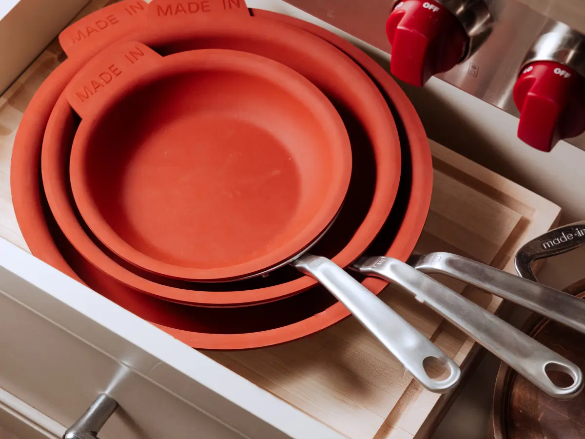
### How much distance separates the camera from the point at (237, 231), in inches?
Approximately 28.7 in.

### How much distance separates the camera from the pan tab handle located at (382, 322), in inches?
Approximately 24.0 in.

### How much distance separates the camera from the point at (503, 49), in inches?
Approximately 21.4 in.

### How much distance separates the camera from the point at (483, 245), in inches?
Approximately 29.5 in.

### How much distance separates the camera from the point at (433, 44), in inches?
Approximately 21.1 in.

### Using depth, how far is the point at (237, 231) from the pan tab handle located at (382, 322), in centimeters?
That's roughly 17.8 cm.

